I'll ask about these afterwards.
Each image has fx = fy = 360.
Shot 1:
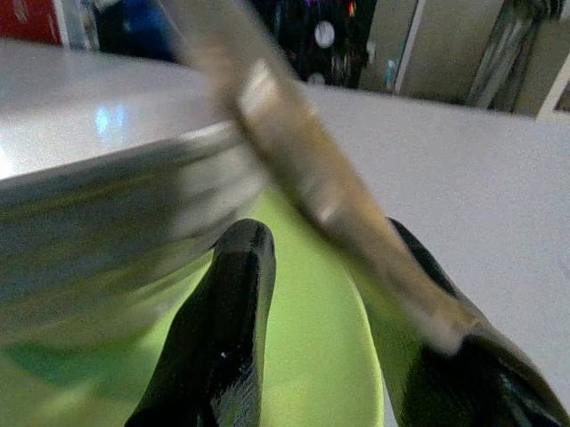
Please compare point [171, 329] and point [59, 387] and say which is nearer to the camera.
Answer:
point [171, 329]
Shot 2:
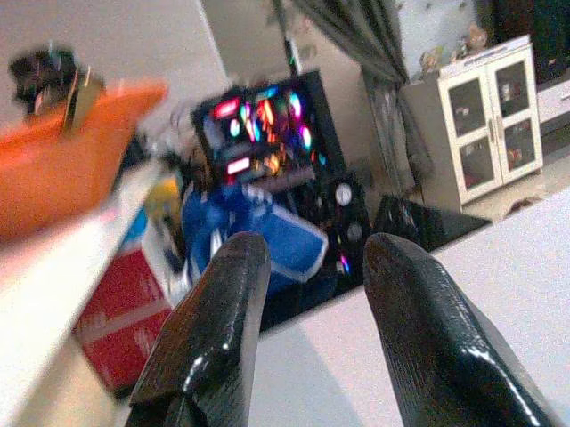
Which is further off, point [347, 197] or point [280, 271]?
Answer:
point [347, 197]
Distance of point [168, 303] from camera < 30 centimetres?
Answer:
no
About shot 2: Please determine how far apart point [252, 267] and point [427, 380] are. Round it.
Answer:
~4 centimetres
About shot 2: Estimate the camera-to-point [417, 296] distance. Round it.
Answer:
~7 centimetres
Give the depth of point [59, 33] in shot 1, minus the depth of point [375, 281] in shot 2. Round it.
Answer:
54 centimetres
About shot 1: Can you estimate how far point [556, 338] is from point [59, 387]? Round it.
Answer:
~21 centimetres
